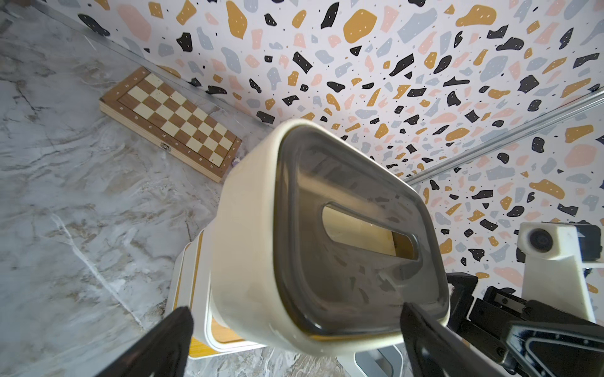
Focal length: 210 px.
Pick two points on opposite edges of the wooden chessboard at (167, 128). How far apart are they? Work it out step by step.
Actual span ≈ 12.2 cm
Edges: (157, 145), (186, 98)
Span in pixels = √((186 - 157)² + (145 - 98)²) = 55 px
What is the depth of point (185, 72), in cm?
52.6
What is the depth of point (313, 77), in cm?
53.9
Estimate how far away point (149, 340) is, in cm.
7.3
